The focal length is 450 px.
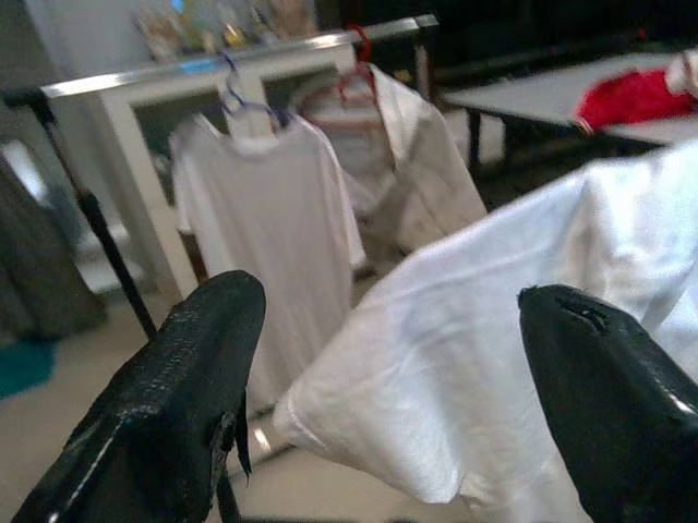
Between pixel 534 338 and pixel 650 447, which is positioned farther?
pixel 534 338

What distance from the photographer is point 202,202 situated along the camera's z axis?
0.908 meters

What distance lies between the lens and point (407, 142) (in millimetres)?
840

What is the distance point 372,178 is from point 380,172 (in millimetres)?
31

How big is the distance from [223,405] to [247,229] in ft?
2.851

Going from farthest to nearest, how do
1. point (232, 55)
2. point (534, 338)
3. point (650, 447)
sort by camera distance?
1. point (232, 55)
2. point (534, 338)
3. point (650, 447)

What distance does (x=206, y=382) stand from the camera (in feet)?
0.220

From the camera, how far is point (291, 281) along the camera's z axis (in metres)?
0.964

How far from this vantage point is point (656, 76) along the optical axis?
840 mm

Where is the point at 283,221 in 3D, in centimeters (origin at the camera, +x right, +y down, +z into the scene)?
(-13.6, -8.4, 88.2)

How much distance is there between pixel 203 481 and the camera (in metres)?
0.071

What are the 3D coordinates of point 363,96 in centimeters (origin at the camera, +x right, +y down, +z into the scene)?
(2.6, -33.9, 88.9)

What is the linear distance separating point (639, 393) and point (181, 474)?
0.225 ft

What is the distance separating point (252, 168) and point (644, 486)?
0.828 meters

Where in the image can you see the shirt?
(490, 360)

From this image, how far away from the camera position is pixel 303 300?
987 millimetres

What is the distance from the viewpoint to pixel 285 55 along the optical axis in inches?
32.01
